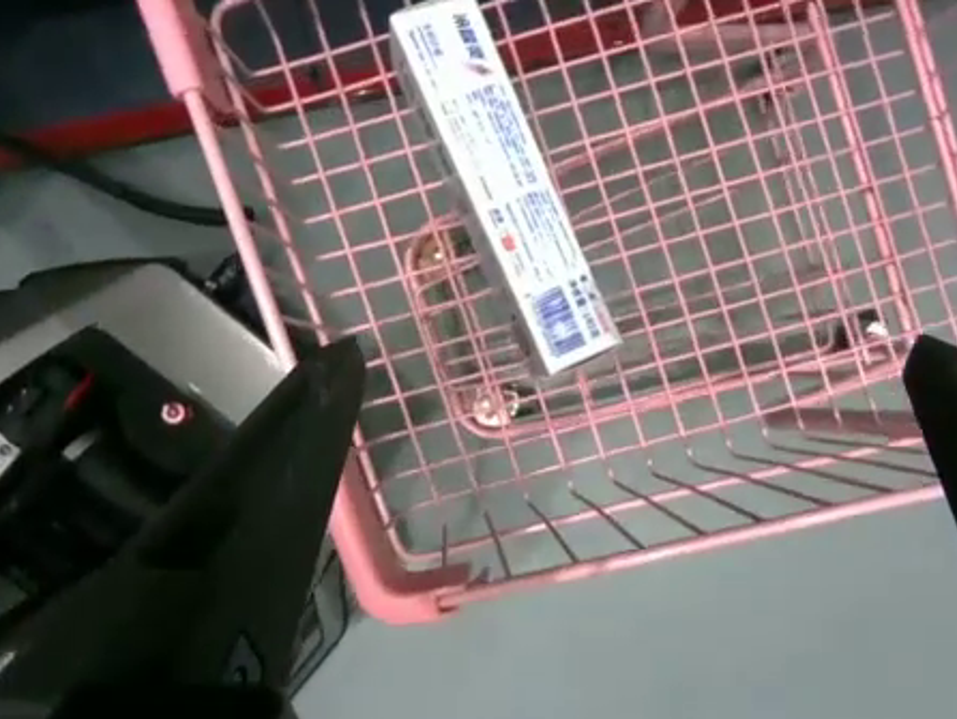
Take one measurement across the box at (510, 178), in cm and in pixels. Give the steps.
Physical size ≈ 4.7 cm
Edges: (462, 199), (545, 164)
Size in the image = √((545 - 462)² + (199 - 164)²) = 90 px
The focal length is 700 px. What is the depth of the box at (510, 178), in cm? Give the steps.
Depth = focal length · physical size / size in the image = 700 · 4.7 / 90 = 36.6 cm
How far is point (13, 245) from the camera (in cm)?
95.8
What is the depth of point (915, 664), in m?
1.062
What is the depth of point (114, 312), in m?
0.766
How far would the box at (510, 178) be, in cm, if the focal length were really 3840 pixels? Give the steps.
Depth = focal length · physical size / size in the image = 3840 · 4.7 / 90 = 200.5 cm
